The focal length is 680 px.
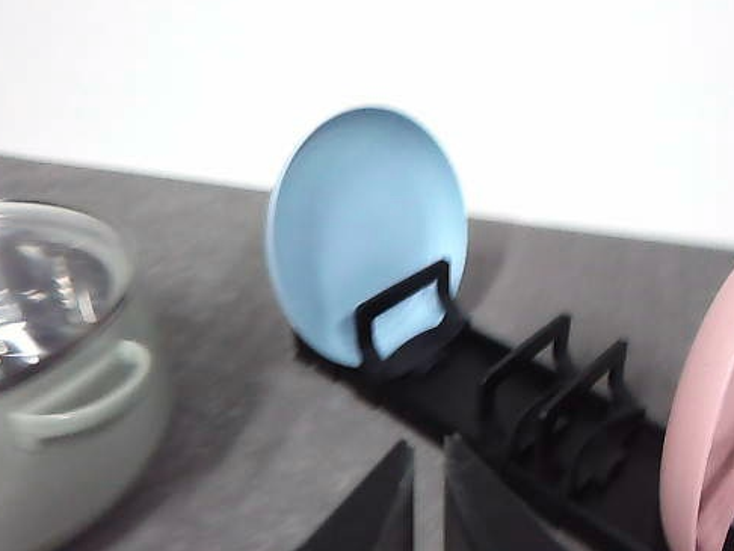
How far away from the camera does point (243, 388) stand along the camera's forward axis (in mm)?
546

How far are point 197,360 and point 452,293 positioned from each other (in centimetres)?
22.1

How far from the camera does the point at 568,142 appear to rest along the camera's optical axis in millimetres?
726

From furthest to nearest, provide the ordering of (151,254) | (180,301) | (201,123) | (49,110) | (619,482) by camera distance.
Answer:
1. (49,110)
2. (201,123)
3. (151,254)
4. (180,301)
5. (619,482)

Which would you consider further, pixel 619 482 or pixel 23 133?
pixel 23 133

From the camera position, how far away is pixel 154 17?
0.82 metres

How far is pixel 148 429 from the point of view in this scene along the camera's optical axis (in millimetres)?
426

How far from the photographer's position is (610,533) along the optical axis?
1.282ft

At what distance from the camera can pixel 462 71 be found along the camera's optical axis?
729 millimetres

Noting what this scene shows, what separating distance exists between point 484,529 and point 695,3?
674 mm

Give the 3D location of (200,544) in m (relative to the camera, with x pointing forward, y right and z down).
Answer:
(0.423, -0.101, 0.164)

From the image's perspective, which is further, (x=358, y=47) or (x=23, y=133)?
(x=23, y=133)

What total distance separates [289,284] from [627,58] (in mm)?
421

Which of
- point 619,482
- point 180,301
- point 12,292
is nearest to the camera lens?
point 619,482

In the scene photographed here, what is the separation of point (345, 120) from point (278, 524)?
0.940 feet

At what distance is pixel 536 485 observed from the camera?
0.42 metres

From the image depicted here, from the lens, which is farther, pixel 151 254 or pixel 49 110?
pixel 49 110

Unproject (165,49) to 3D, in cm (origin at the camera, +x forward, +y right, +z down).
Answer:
(83.3, -23.3, -26.3)

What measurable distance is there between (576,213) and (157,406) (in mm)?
512

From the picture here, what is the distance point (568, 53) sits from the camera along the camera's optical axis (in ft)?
2.24

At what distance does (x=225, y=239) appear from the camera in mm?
758

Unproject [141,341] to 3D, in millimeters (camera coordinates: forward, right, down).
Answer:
(421, -134, 40)

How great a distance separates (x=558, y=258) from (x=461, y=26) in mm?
260
